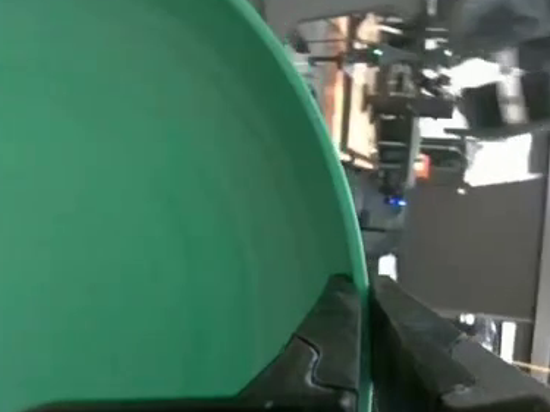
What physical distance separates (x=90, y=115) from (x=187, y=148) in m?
0.034

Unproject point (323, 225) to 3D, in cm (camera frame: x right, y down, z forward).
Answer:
(1.3, 0.5, 12.7)

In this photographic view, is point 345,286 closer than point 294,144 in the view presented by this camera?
Yes

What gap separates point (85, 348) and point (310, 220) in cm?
9.0

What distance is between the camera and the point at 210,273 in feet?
0.492

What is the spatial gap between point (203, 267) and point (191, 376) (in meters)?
0.035

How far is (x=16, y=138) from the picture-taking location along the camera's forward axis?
0.536 ft

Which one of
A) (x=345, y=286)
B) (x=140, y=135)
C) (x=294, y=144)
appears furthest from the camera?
(x=140, y=135)

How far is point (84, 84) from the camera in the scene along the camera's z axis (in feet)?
0.510

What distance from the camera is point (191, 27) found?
136mm

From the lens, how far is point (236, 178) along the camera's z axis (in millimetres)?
143

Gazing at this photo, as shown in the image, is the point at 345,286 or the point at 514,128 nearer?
the point at 345,286

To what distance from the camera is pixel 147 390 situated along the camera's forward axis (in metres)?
0.159

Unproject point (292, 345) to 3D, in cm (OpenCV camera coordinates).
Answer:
(0.3, 2.1, 7.2)

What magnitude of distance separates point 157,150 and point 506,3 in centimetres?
22.9

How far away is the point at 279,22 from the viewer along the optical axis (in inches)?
21.38

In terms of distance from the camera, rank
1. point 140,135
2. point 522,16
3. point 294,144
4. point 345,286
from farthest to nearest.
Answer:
point 522,16 > point 140,135 > point 294,144 > point 345,286

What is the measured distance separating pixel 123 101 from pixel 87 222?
0.132ft

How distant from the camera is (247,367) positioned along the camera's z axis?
145 millimetres

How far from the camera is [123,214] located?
0.157 metres

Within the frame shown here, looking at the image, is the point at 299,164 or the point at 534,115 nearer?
the point at 299,164

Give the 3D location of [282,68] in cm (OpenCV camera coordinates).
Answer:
(0.2, -3.3, 11.6)

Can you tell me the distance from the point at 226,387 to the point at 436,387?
0.102m
